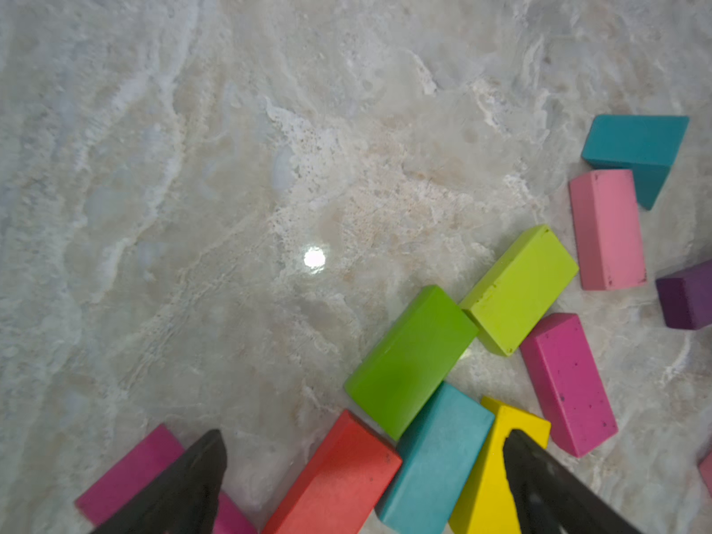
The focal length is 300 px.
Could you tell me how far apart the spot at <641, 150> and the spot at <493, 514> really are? ~19.2 cm
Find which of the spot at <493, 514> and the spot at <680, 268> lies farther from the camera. The spot at <680, 268>, it's more distant.
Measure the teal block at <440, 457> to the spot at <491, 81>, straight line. I'd say 18.4 cm.
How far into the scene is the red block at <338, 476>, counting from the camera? It's 12.3 cm away.
